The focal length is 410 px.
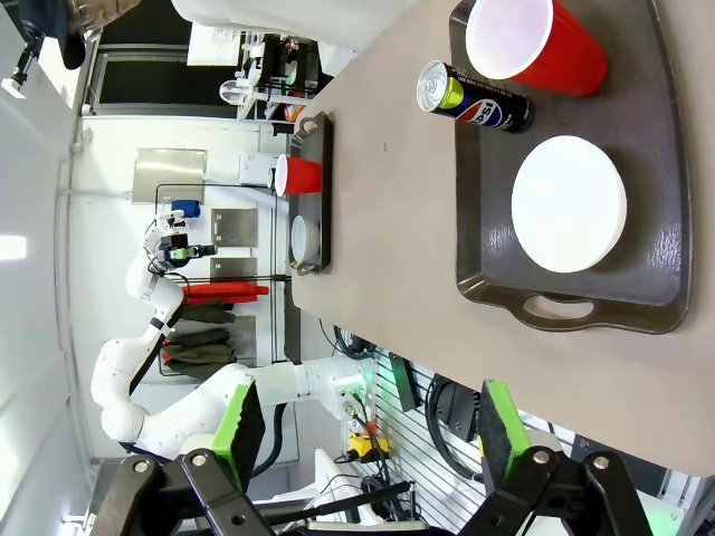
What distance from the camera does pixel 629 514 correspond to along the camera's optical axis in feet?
0.22

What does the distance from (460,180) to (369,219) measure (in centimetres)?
30.7

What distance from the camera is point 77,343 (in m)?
3.30

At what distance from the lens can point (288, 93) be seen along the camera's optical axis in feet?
10.21

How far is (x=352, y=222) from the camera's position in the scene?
33.43 inches

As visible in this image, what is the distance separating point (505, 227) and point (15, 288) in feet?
10.66

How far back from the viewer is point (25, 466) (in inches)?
82.07

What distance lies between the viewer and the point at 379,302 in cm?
74.2

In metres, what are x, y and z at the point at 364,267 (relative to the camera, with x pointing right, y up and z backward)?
(0.027, 0.026, -0.799)

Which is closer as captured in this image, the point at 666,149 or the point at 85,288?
the point at 666,149

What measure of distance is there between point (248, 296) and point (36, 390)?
210.5 cm

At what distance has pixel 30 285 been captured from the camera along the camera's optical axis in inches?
99.33

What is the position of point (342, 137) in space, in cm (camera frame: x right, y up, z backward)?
(-2.0, 32.0, -87.6)

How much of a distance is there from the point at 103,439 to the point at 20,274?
1.96 meters

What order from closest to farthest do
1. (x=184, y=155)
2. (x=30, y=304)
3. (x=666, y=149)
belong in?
(x=666, y=149)
(x=30, y=304)
(x=184, y=155)

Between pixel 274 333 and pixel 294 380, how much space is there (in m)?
2.77

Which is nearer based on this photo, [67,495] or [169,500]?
[169,500]

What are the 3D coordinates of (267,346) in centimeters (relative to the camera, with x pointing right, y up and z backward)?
(-79.7, -63.0, -379.6)

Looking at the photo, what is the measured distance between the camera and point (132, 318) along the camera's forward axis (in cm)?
346.5

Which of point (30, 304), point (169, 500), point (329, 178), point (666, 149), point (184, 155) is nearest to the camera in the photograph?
point (169, 500)

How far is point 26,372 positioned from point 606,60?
354.4cm

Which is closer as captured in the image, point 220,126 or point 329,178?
point 329,178

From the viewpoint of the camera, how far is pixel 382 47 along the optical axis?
2.221 feet
